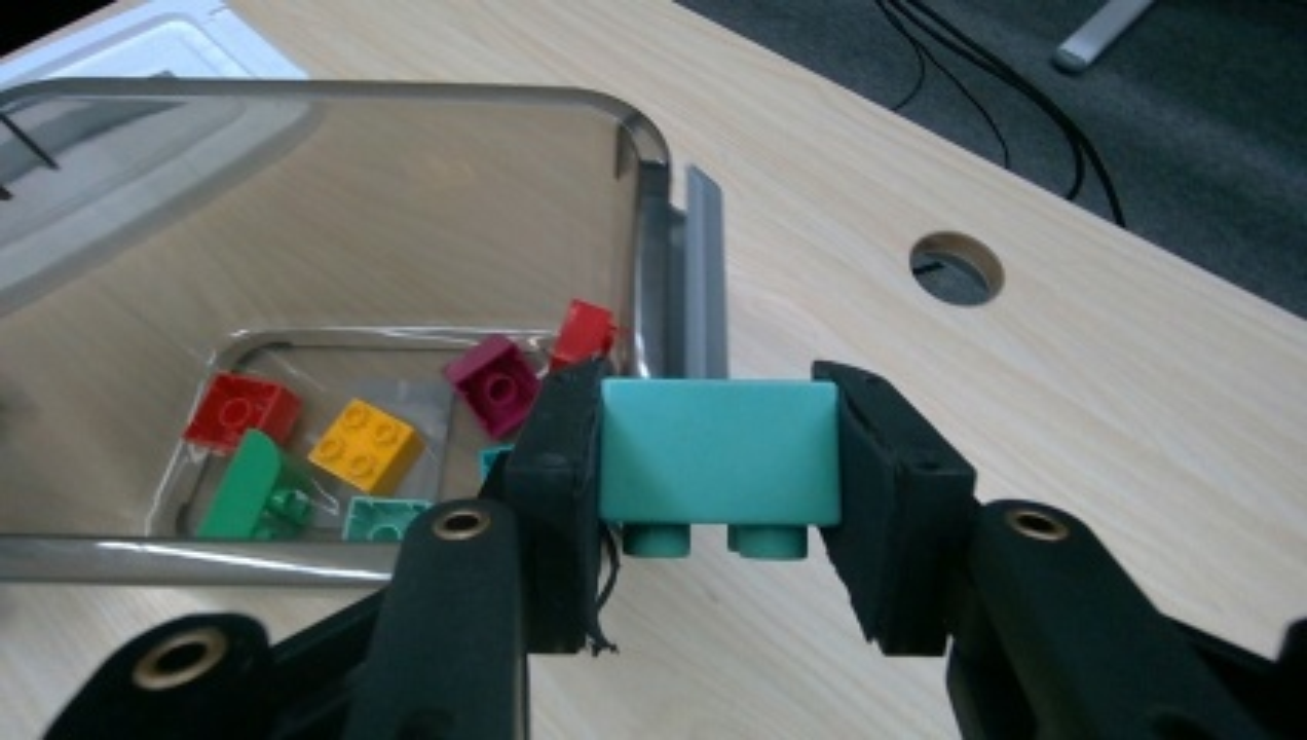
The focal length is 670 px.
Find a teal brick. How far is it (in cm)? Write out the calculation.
Position in the image: (716, 451)
Edge pixels: (719, 380), (719, 522)
Span in pixels = 522 − 380 = 142 px
Physical span ≈ 1.8 cm
Depth = focal length × physical span / span in pixels = 670 × 1.8 / 142 = 8.5 cm
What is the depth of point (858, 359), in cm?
33.0
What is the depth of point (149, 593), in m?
0.27
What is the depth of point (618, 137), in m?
0.23
